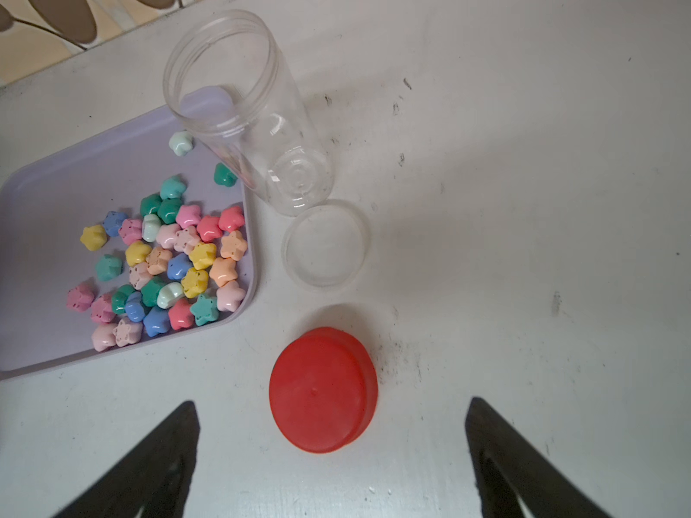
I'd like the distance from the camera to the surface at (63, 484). Approx. 23.0 cm.
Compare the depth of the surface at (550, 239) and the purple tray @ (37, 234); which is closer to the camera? The surface at (550, 239).
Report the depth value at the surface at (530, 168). Approx. 22.1 cm.
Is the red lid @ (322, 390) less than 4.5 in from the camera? No.
